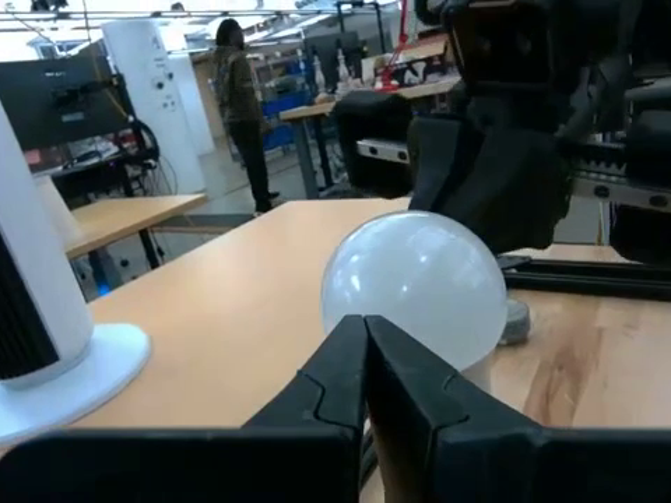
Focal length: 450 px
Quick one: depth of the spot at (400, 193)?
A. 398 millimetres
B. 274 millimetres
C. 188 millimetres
B
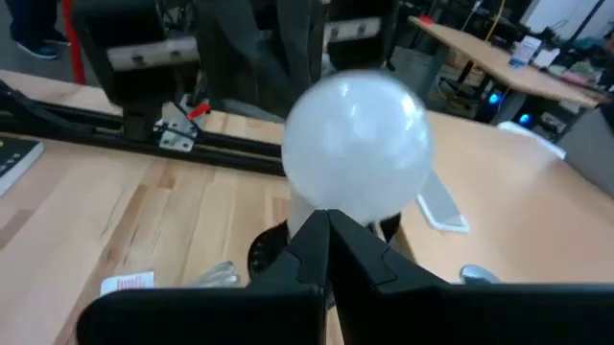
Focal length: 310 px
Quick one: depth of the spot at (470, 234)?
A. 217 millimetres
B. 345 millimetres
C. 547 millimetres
C
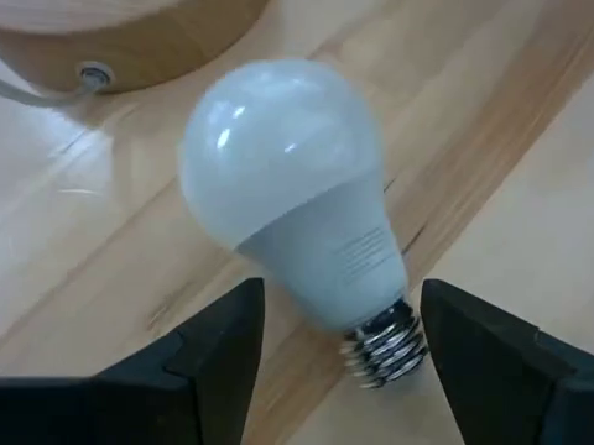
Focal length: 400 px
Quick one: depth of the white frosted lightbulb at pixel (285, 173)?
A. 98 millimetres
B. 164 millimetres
A
